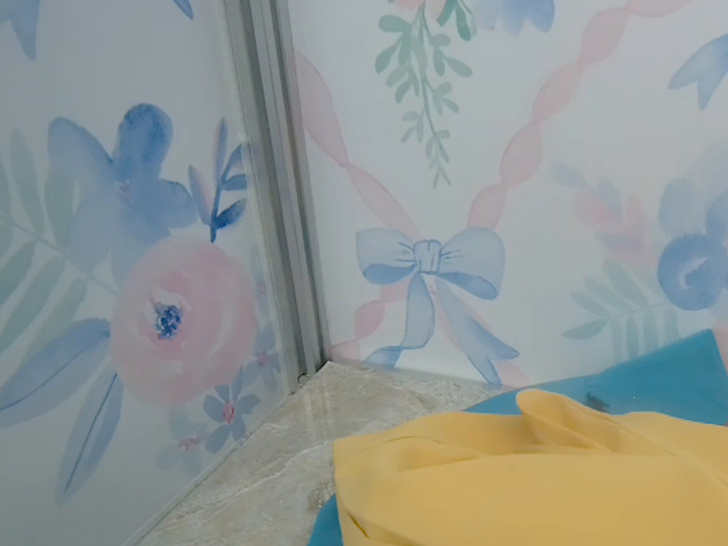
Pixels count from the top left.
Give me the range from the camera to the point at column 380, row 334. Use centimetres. approximately 62.2 cm
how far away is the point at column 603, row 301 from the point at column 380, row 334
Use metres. approximately 0.224 m
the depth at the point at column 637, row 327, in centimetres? approximately 49.3 cm
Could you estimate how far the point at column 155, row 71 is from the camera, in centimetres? approximately 49.9 cm
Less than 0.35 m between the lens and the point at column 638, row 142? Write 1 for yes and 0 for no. 0
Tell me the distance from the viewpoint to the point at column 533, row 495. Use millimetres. approximately 216 mm
